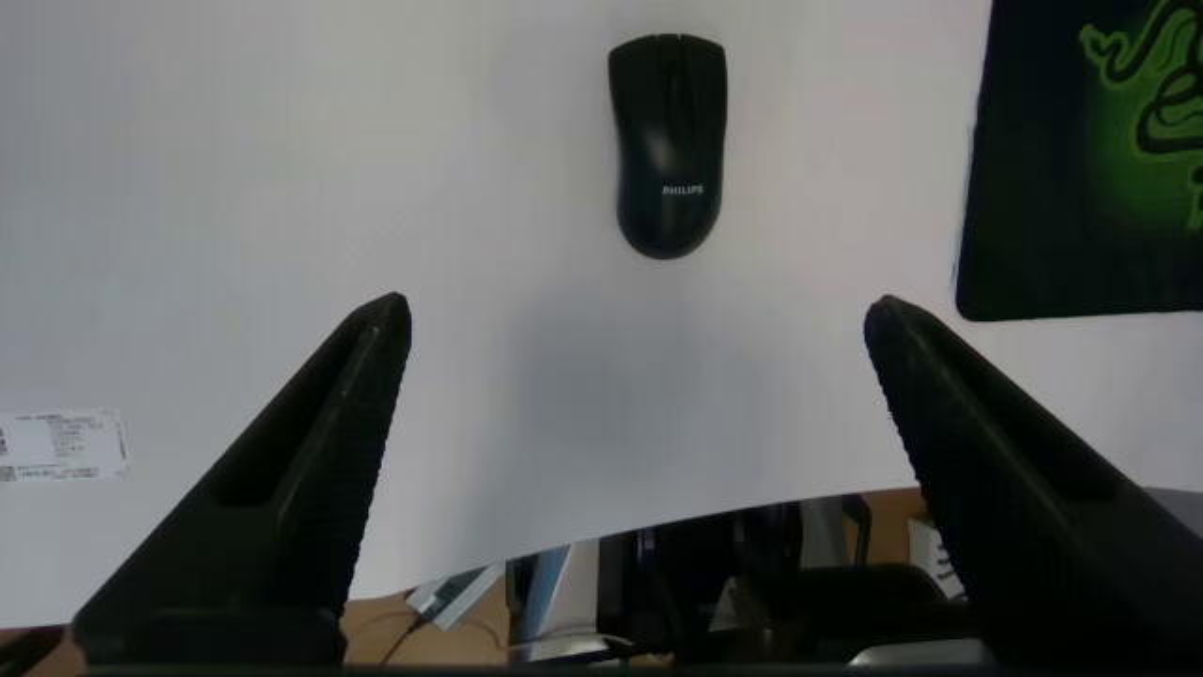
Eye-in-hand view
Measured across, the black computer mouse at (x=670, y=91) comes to 49 mm.
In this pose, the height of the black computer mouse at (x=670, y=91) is 36 mm.
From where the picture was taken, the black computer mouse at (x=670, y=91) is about 288 mm away.
